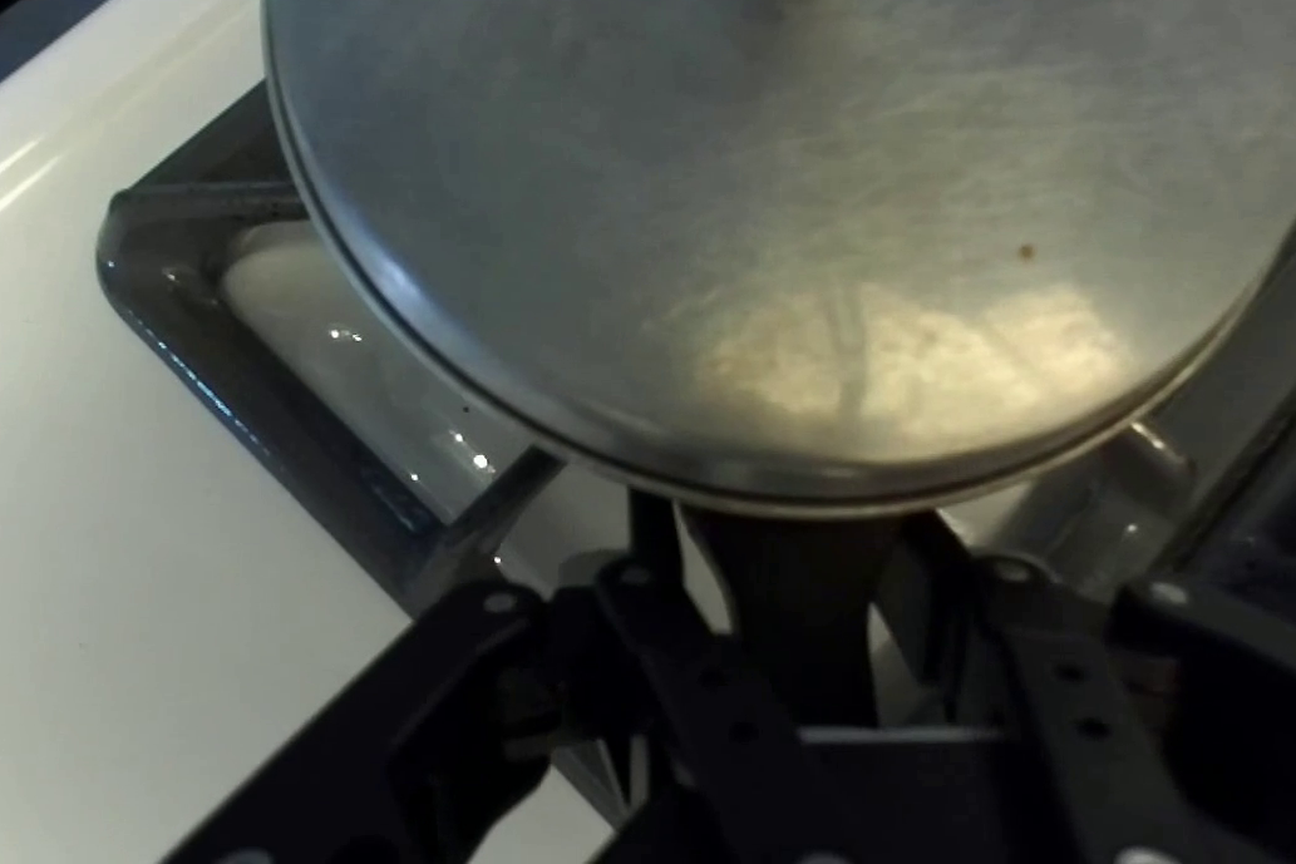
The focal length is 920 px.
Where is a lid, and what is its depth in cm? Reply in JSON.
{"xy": [816, 222], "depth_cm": 11.4}
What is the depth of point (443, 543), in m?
0.19
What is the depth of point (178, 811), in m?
0.19
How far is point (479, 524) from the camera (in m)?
0.19
